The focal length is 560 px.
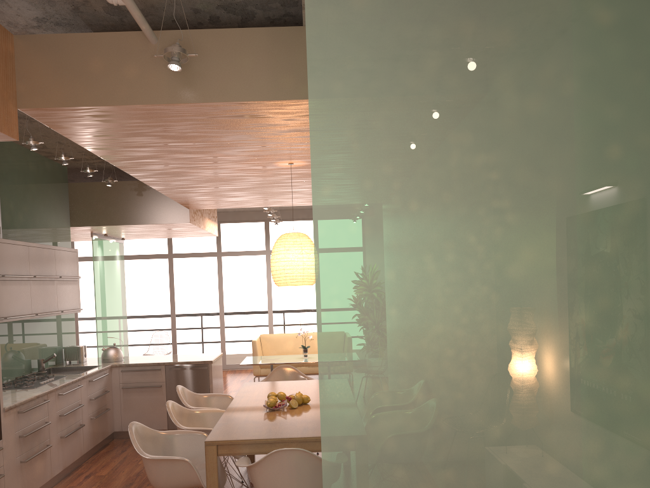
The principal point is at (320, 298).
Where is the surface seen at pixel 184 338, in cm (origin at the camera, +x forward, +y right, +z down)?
(1178, -287, 85)

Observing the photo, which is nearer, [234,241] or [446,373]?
[446,373]

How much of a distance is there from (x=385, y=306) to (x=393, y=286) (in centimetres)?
8

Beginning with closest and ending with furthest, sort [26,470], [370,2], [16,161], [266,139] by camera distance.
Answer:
[370,2], [266,139], [26,470], [16,161]

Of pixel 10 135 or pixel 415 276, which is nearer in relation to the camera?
pixel 415 276

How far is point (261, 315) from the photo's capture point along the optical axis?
1179 centimetres

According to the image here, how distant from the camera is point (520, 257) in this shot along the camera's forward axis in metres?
2.07

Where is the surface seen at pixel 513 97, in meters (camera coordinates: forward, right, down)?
(2.06, 0.71, -0.74)

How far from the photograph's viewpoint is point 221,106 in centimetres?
315

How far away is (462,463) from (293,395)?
2.54m

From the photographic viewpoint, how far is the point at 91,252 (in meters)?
11.7

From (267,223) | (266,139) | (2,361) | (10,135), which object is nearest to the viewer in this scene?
(10,135)

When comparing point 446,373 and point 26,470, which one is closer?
point 446,373

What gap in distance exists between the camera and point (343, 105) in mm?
2051

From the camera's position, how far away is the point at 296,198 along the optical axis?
670 cm

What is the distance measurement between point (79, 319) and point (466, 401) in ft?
36.6

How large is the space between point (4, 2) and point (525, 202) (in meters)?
3.01

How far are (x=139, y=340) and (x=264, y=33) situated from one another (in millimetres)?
9660

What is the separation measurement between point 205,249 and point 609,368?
10335 mm

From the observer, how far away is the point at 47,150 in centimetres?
641

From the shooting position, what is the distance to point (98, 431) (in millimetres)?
6196

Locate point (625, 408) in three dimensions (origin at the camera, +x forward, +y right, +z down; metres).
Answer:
(2.10, 1.14, 0.41)

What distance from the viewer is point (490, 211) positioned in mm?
2070
